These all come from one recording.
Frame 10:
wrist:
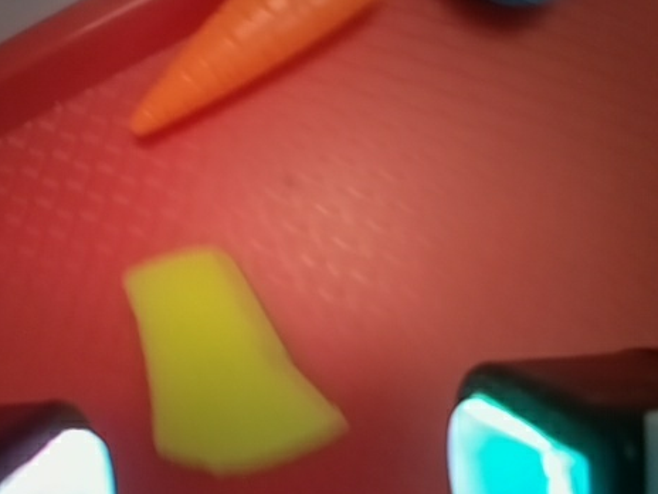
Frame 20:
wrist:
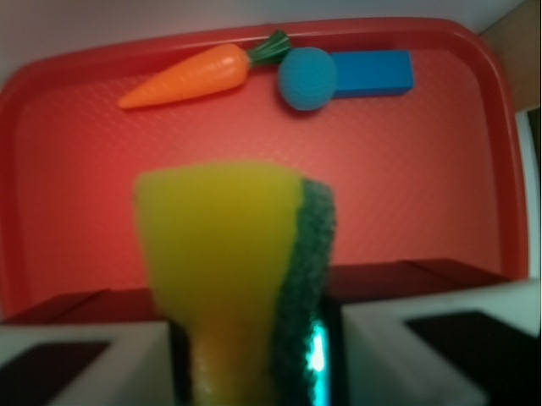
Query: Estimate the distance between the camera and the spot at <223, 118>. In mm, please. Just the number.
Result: 203
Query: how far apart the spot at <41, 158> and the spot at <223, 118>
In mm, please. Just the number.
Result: 140
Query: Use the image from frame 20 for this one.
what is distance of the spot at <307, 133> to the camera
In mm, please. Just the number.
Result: 205
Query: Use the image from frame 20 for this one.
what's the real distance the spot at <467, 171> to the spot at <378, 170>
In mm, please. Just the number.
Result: 75
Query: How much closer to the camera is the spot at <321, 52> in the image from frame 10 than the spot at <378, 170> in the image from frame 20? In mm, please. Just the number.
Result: 54
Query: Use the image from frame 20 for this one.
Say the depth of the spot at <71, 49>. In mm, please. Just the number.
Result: 187
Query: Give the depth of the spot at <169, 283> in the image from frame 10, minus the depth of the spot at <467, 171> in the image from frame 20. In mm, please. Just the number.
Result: -100
